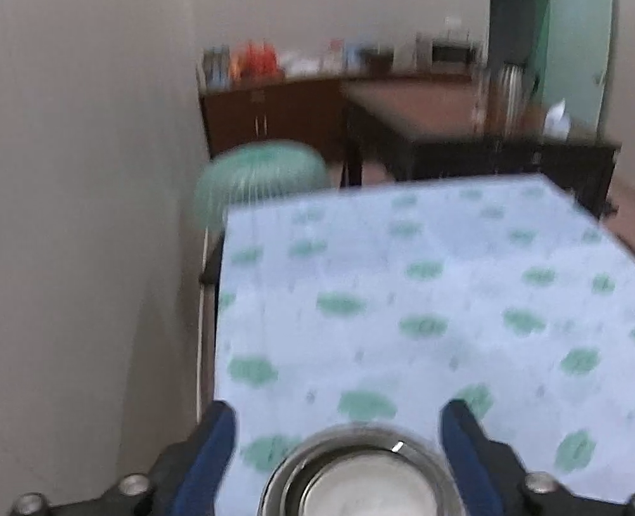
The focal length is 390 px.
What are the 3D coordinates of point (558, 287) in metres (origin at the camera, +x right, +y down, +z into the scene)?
(0.405, 0.039, 0.563)

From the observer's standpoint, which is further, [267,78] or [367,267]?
[267,78]

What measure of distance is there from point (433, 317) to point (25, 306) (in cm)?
58.8

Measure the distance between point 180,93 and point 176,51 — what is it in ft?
0.884

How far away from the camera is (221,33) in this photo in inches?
105.06

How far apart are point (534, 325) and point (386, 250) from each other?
0.944ft

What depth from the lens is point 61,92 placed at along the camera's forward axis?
58.6cm

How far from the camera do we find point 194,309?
1441mm

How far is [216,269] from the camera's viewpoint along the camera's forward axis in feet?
4.078

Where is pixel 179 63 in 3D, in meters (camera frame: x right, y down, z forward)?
(-0.755, -1.084, 1.848)

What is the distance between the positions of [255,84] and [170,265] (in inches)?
76.27

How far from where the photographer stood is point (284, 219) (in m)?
0.802

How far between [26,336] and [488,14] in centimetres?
401.0

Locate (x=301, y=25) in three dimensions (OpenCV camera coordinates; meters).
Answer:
(-0.147, -1.917, 2.763)

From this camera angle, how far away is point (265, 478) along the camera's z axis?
1.179 ft

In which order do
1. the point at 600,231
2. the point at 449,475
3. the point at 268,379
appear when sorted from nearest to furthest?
the point at 449,475 → the point at 268,379 → the point at 600,231

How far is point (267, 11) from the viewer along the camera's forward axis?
2649mm

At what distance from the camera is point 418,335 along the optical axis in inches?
20.01

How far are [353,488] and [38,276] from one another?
52.5 cm

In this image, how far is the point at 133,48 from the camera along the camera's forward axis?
1.053 meters

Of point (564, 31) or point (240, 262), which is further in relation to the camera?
point (564, 31)

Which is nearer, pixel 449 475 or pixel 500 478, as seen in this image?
pixel 500 478

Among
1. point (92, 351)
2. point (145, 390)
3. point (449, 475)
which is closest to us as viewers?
point (449, 475)
